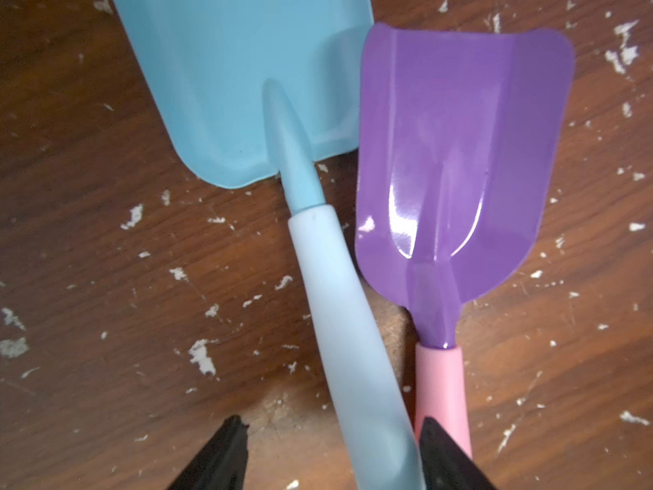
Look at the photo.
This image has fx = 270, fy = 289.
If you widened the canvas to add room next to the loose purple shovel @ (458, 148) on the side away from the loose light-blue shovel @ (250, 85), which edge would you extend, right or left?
Right.
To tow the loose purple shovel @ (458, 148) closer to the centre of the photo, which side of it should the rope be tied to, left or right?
Left.
